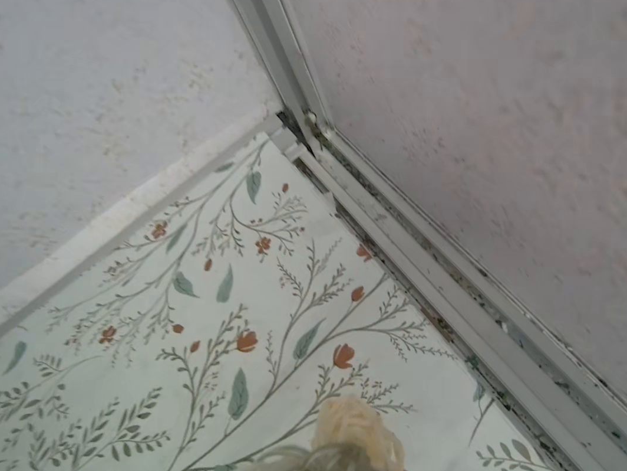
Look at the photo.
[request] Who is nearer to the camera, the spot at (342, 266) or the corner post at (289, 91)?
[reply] the spot at (342, 266)
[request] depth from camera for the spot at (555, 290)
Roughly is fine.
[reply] 9 inches
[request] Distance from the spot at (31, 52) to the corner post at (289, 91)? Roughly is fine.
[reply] 8 inches
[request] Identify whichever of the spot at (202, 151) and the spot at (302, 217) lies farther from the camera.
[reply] the spot at (202, 151)
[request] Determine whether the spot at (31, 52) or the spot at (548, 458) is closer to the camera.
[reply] the spot at (548, 458)
